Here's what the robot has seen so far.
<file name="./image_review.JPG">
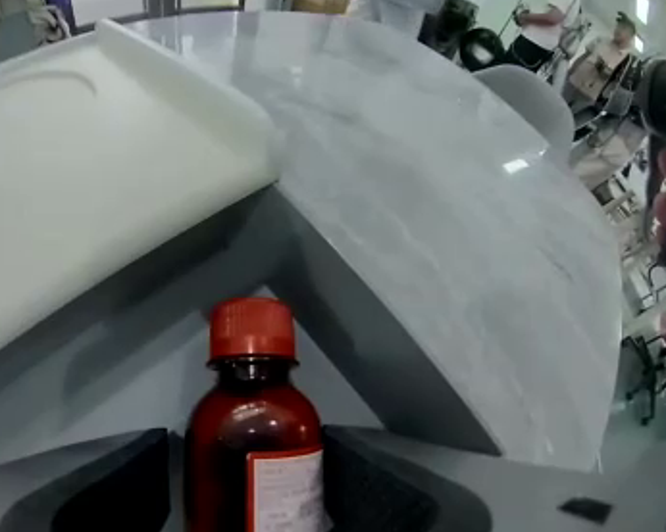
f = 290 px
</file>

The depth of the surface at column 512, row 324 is 0.213 m.
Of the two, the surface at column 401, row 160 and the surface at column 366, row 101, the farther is the surface at column 366, row 101.
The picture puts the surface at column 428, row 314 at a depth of 0.184 m.
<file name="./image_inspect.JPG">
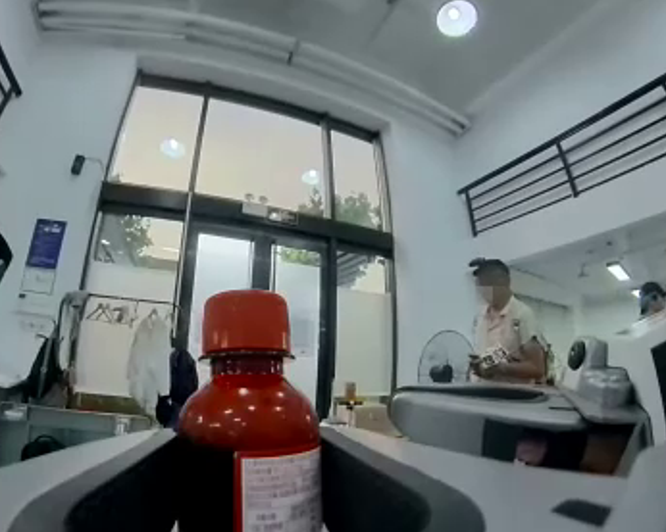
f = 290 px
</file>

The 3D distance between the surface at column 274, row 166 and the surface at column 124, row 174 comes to 1.744 m.
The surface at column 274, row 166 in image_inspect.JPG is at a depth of 3.440 m.
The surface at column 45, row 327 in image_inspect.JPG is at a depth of 1.520 m.
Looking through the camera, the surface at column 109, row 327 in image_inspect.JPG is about 1.994 m away.
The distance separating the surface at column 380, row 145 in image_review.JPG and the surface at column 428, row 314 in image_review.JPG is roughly 0.161 m.
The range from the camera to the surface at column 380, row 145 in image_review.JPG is 0.265 m.
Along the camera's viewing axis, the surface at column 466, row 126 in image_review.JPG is 0.378 m out.
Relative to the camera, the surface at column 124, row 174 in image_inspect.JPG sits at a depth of 2.420 m.
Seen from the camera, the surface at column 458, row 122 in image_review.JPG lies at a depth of 0.376 m.
